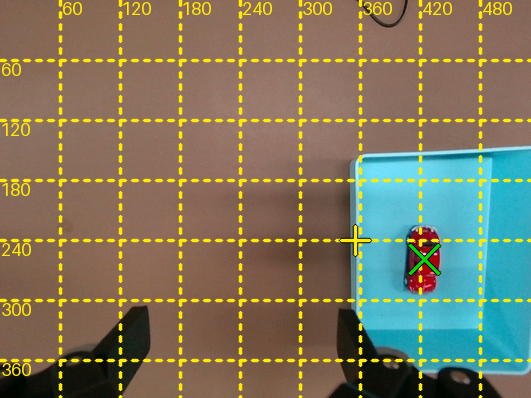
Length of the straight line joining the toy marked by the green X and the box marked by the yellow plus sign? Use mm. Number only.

133

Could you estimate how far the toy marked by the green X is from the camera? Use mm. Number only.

493

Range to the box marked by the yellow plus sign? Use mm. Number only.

447

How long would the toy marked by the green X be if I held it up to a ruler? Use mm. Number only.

107

